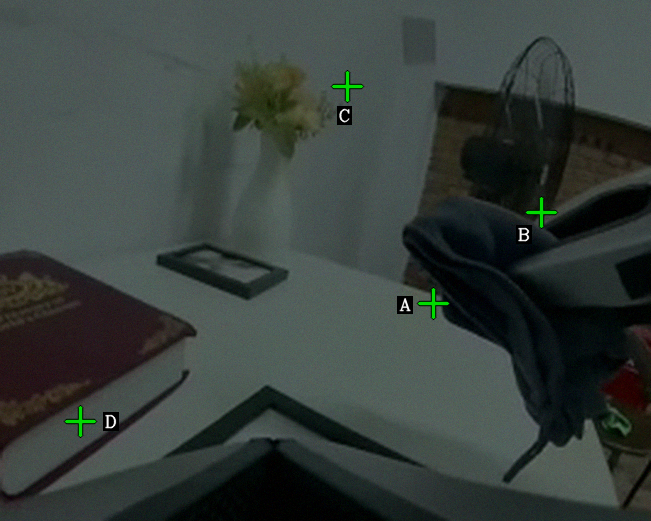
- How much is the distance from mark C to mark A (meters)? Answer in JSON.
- {"answer_m": 0.815}
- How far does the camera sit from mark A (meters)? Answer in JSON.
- {"answer_m": 0.572}
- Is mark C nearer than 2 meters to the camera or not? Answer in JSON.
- {"answer": true}
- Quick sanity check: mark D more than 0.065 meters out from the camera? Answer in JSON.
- {"answer": true}
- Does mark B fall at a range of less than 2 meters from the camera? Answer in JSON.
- {"answer": true}
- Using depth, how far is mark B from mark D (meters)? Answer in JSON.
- {"answer_m": 1.326}
